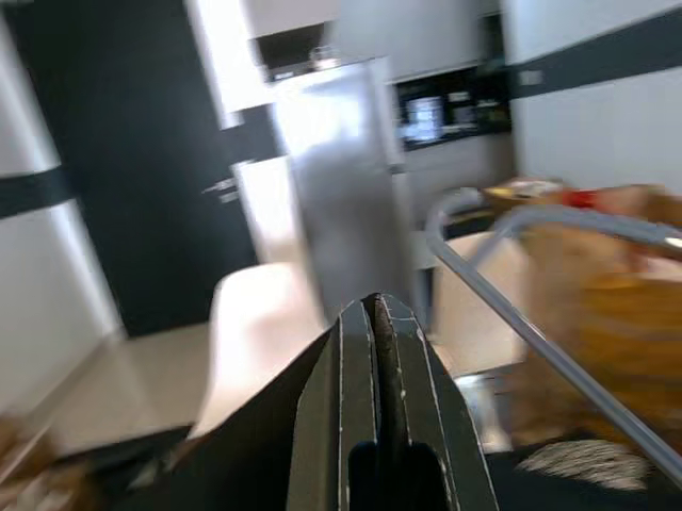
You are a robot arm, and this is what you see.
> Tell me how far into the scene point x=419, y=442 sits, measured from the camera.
It's roughly 0.064 m from the lens.
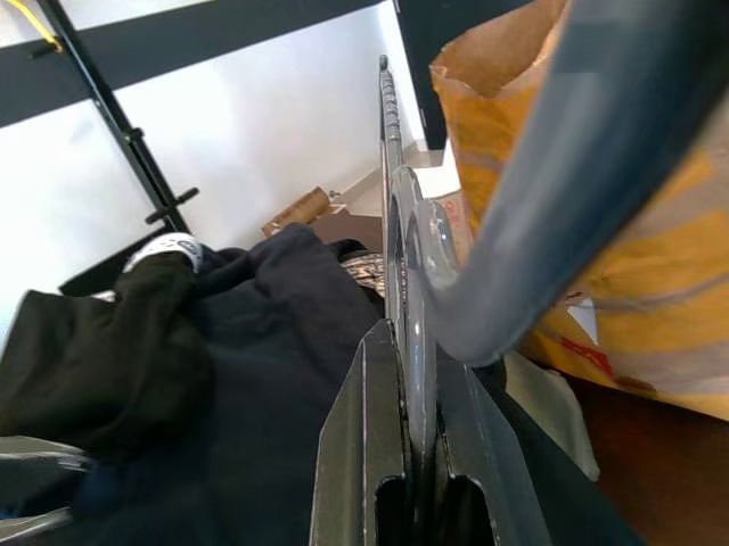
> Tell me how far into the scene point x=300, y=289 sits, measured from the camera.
It's roughly 0.302 m from the lens.
